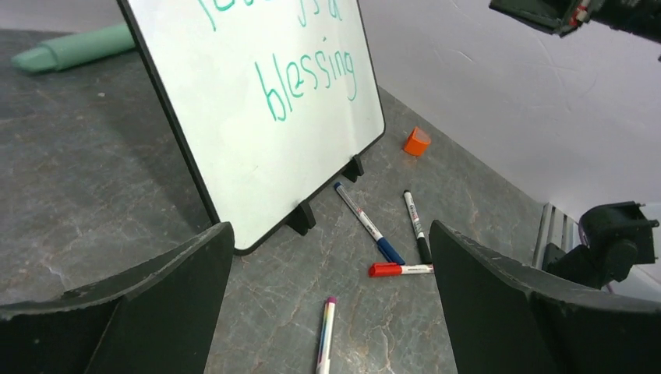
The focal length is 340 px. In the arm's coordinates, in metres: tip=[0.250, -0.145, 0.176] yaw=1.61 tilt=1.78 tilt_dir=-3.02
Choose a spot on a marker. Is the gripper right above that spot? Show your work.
Marker: at (416, 218)
Going straight down, the gripper lands: below the picture
Offset right in the picture ~ 0.191 m
Offset up in the picture ~ 0.246 m
Picture right, in the arm's axes = (cos(yaw), sin(yaw)) = (cos(1.61), sin(1.61)) = (-0.039, 0.999)
Picture up, in the arm's axes = (-sin(yaw), cos(yaw)) = (-0.999, -0.039)
Move = offset right * picture right + offset up * picture up = 0.191 * (-0.039, 0.999) + 0.246 * (-0.999, -0.039) = (-0.253, 0.181) m
Target = tip + move = (0.250, -0.145) + (-0.253, 0.181) = (-0.003, 0.036) m
Length of the move = sqrt((-0.253)**2 + 0.181**2) = 0.311 m
Lined up (within 0.02 m)? 0.311 >= 0.02, so no
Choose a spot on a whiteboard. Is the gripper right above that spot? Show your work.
Whiteboard: at (258, 64)
Going straight down, the gripper lands: below the picture
Offset right in the picture ~ -0.067 m
Offset up in the picture ~ 0.229 m
Picture right, in the arm's axes = (cos(yaw), sin(yaw)) = (cos(1.61), sin(1.61)) = (-0.039, 0.999)
Picture up, in the arm's axes = (-sin(yaw), cos(yaw)) = (-0.999, -0.039)
Move = offset right * picture right + offset up * picture up = -0.067 * (-0.039, 0.999) + 0.229 * (-0.999, -0.039) = (-0.226, -0.076) m
Target = tip + move = (0.250, -0.145) + (-0.226, -0.076) = (0.024, -0.221) m
Length of the move = sqrt((-0.226)**2 + (-0.076)**2) = 0.238 m
Lined up (within 0.02 m)? 0.238 >= 0.02, so no
